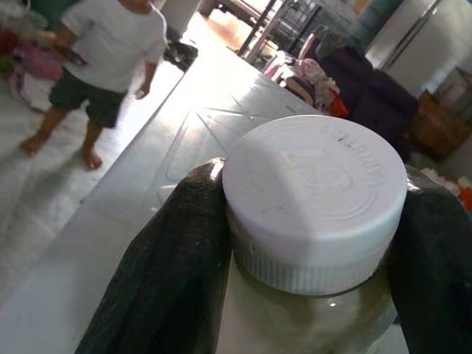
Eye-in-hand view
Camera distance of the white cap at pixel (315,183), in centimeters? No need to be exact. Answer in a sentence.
The estimated depth of the white cap at pixel (315,183) from the camera is 7 cm.
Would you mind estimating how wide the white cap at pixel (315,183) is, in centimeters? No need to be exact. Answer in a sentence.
Width-wise, the white cap at pixel (315,183) comes in at 3 cm.
